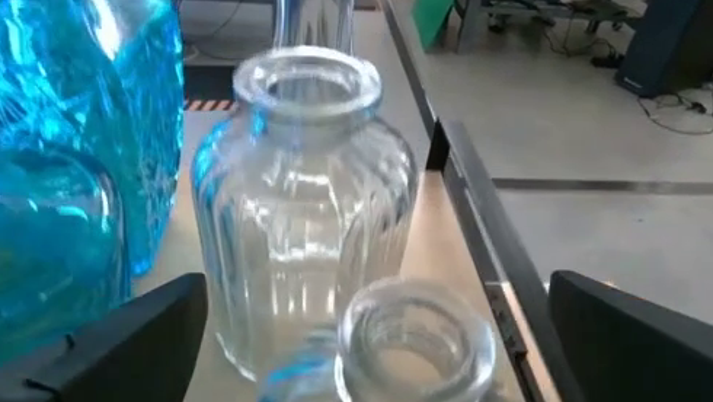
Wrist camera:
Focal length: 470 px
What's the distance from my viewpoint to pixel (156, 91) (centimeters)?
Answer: about 15 cm
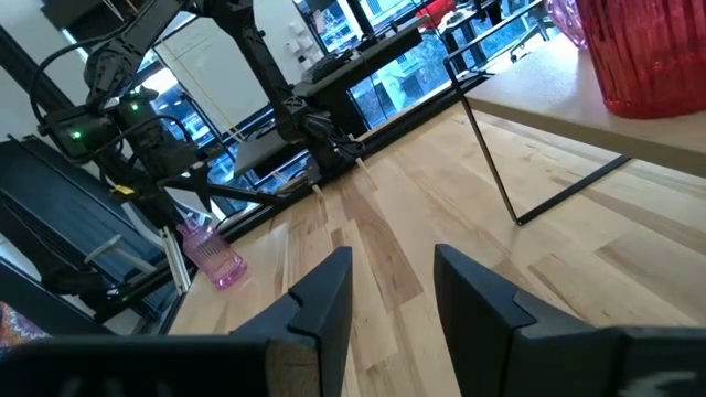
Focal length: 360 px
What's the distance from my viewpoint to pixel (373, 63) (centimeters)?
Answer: about 113 cm
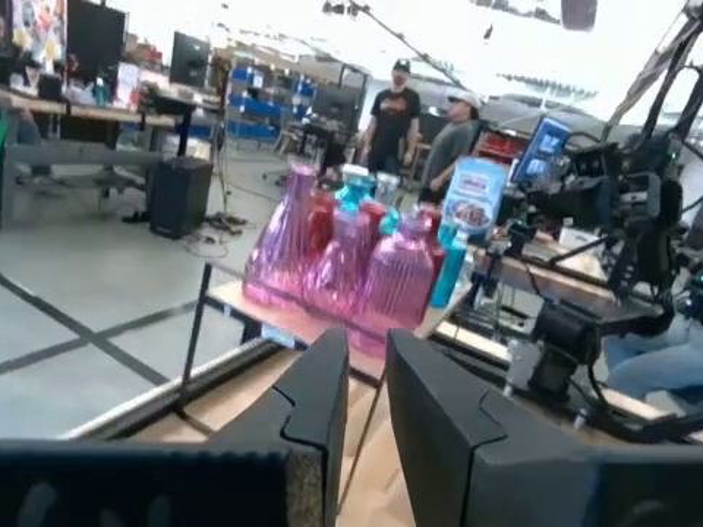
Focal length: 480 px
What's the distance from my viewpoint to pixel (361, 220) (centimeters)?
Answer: about 46 cm
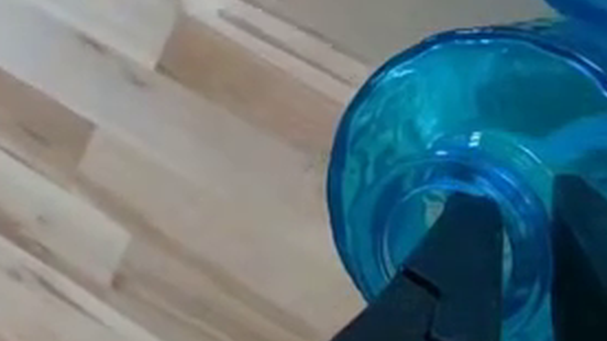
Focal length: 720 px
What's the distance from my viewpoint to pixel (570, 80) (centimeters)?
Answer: about 11 cm
